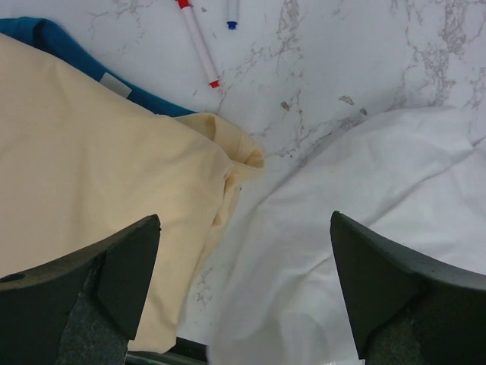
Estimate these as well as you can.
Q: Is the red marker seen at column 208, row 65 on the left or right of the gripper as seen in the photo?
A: Left
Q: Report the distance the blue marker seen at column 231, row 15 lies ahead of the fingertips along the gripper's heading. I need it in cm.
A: 20.1 centimetres
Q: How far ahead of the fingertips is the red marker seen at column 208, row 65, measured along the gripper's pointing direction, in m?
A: 0.175 metres
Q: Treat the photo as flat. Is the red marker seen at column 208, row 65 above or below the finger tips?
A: Above
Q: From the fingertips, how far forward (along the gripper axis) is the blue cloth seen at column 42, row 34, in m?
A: 0.183 metres
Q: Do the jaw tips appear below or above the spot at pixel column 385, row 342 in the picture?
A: Above
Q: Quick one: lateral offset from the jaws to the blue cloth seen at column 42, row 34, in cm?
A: 17.6 centimetres left
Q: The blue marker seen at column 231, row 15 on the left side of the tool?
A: Yes
